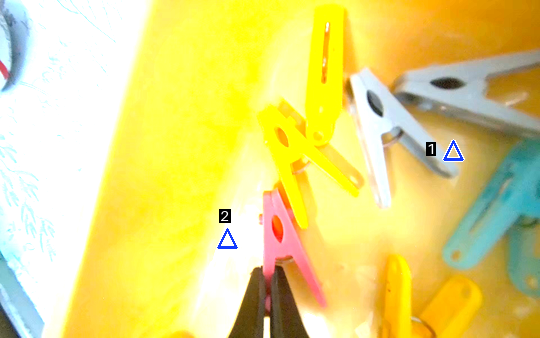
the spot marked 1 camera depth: 8cm
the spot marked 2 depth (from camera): 11cm
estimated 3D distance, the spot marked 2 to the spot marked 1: 12cm
